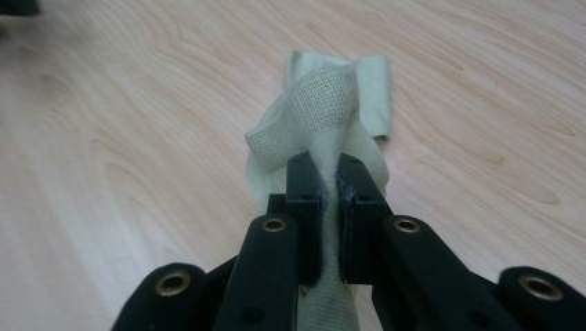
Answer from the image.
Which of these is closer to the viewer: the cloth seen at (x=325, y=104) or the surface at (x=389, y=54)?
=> Weighing the cloth seen at (x=325, y=104) against the surface at (x=389, y=54) for camera distance, the nearer is the cloth seen at (x=325, y=104).
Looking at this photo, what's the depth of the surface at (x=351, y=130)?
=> Along the camera's viewing axis, the surface at (x=351, y=130) is 4.5 inches out.
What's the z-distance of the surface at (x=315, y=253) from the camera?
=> The range from the camera to the surface at (x=315, y=253) is 3.1 inches.
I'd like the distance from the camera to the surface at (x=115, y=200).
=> In this image, the depth of the surface at (x=115, y=200) is roughly 8.6 inches.
